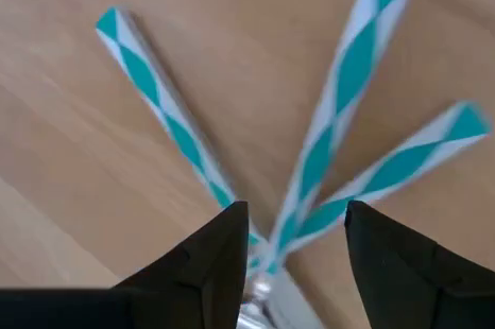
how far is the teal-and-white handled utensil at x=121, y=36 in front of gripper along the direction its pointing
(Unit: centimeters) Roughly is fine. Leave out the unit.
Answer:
6
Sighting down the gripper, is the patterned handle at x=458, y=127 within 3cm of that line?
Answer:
No.
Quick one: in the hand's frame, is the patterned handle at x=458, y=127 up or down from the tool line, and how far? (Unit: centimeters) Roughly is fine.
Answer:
2 up
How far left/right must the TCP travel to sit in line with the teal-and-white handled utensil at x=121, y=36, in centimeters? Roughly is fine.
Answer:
8 to the left
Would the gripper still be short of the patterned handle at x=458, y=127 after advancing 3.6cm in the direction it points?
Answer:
No.
